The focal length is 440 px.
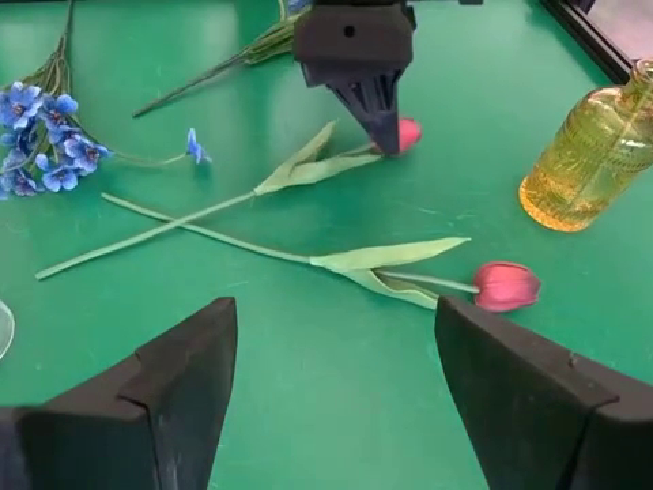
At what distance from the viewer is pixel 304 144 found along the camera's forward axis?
39.8 cm

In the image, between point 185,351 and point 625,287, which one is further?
point 625,287

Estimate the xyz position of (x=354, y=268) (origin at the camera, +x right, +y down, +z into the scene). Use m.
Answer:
(0.019, 0.017, 0.314)

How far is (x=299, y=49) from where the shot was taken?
0.229 m

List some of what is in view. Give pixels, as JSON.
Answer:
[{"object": "red bud", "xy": [406, 134]}]

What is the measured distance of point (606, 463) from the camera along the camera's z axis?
0.059m

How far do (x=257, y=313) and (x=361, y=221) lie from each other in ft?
0.377

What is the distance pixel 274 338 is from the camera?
294 millimetres

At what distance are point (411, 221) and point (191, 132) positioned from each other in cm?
19.3

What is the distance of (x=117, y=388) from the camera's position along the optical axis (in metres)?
0.059

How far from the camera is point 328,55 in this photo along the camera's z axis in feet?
0.751

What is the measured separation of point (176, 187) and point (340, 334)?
0.179m

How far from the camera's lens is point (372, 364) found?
0.293 m

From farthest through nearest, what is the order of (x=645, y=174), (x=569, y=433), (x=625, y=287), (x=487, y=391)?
(x=645, y=174) → (x=625, y=287) → (x=487, y=391) → (x=569, y=433)

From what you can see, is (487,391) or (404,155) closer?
(487,391)

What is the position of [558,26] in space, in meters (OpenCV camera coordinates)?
(0.283, -0.268, 0.561)

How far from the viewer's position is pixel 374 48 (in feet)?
0.746

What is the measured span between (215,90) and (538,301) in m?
0.340
